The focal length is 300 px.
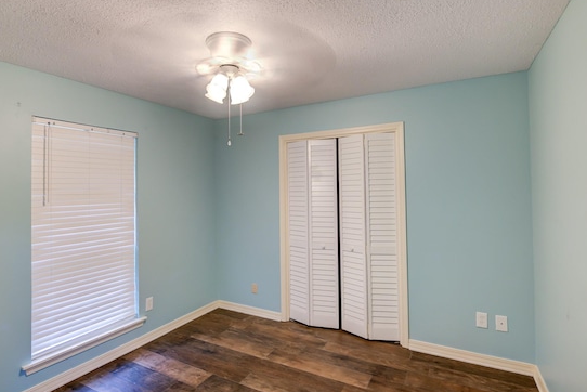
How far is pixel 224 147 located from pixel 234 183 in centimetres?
48

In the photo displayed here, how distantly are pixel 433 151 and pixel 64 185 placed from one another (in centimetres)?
309

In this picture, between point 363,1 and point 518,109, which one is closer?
point 363,1

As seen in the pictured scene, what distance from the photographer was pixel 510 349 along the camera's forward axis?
251 cm

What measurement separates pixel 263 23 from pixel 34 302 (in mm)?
2463

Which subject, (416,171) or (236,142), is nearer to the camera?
(416,171)

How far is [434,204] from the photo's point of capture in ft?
8.92

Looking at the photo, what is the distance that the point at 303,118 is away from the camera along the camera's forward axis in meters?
3.24

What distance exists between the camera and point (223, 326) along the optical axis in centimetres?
324

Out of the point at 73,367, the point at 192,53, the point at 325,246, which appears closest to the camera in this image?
the point at 192,53

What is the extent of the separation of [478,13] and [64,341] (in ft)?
11.4

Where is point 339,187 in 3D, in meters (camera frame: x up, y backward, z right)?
(0.09, -3.12, 0.46)

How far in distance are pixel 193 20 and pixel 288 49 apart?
0.62 metres

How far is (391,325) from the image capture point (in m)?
2.92

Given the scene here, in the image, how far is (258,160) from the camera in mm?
3501

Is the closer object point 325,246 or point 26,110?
point 26,110

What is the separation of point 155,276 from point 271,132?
77.9 inches

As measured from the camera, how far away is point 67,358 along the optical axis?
223 centimetres

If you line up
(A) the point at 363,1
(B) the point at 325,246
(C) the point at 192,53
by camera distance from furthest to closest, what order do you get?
(B) the point at 325,246 → (C) the point at 192,53 → (A) the point at 363,1

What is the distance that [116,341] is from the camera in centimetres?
260

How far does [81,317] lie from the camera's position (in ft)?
7.73

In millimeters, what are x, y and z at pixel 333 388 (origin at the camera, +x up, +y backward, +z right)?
(-1400, -2277, 277)

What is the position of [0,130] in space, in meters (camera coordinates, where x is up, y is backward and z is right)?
(0.44, -1.86, -1.99)
